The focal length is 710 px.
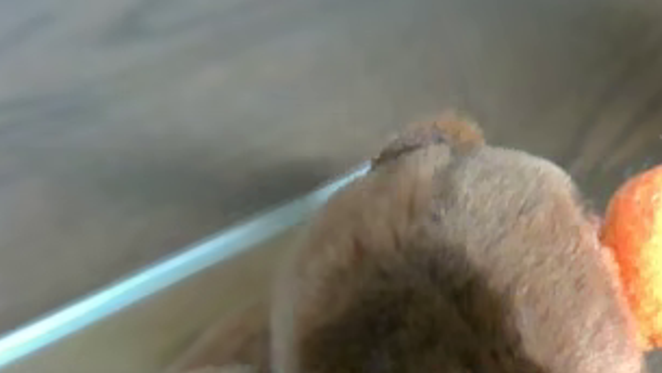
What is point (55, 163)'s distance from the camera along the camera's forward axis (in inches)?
16.18

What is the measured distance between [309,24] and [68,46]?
0.483 ft

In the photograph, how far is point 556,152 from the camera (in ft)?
1.308

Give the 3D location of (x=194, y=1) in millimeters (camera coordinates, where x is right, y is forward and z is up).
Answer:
(-87, 481, 121)

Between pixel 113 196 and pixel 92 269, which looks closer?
pixel 92 269

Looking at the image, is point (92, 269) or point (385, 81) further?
point (385, 81)

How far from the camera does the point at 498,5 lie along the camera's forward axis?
0.470 metres

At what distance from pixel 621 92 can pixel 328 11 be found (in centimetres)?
19.7

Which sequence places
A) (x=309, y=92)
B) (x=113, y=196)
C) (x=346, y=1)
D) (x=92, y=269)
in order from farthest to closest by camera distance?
(x=346, y=1), (x=309, y=92), (x=113, y=196), (x=92, y=269)

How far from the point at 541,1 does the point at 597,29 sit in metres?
0.044

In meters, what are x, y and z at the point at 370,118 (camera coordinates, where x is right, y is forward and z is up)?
(0.025, 0.419, 0.040)

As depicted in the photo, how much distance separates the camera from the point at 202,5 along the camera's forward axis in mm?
480

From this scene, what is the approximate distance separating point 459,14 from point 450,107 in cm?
8.3

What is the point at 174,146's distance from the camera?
0.414 metres

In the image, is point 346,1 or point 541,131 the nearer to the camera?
point 541,131

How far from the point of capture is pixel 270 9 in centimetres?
47.5

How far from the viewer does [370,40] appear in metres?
0.456

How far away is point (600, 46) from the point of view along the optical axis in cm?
44.5

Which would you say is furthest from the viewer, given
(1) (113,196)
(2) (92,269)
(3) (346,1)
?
(3) (346,1)

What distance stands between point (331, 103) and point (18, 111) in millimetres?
178

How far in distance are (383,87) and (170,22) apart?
5.72 inches

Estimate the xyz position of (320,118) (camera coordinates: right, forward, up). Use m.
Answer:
(-0.004, 0.421, 0.040)

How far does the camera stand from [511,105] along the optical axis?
0.421 m
